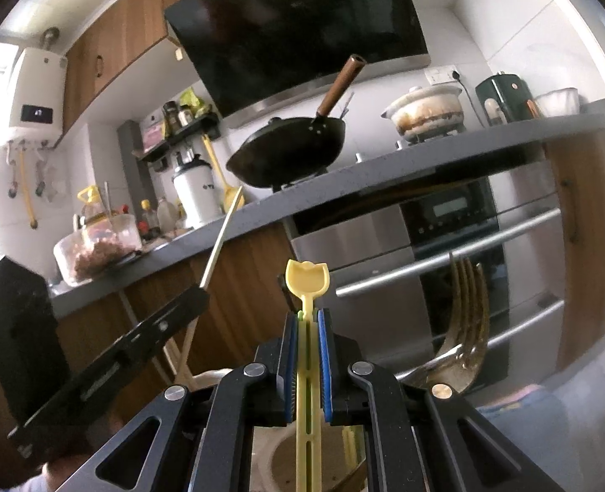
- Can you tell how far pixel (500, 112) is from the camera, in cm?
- Somewhere near 62.3cm.
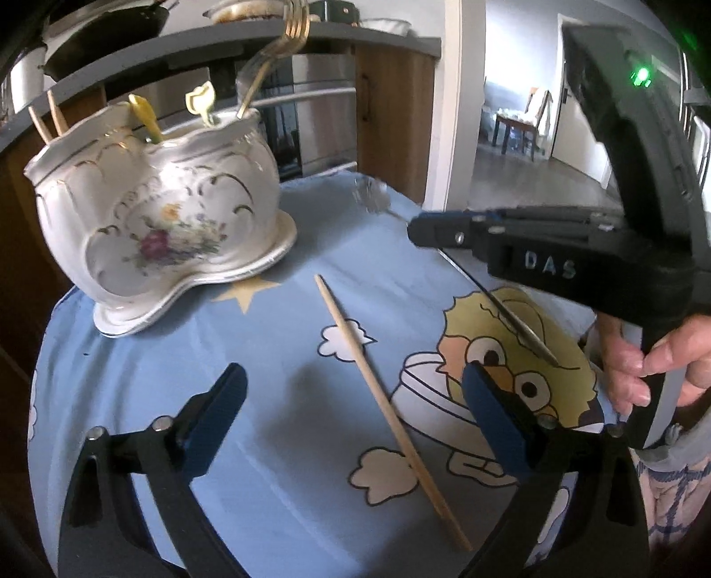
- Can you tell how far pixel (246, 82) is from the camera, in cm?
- Somewhere near 13.8cm.
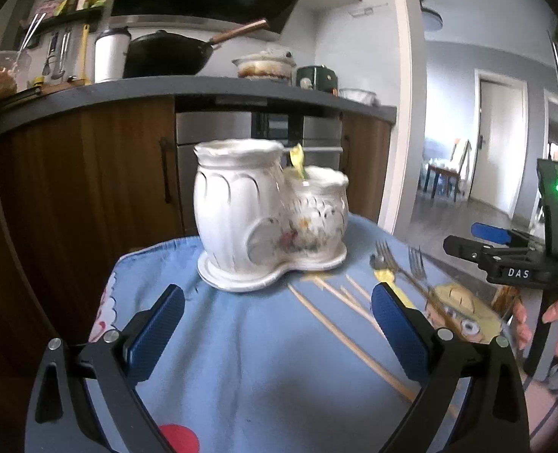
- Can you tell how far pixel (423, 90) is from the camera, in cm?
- Somewhere near 95.6cm.
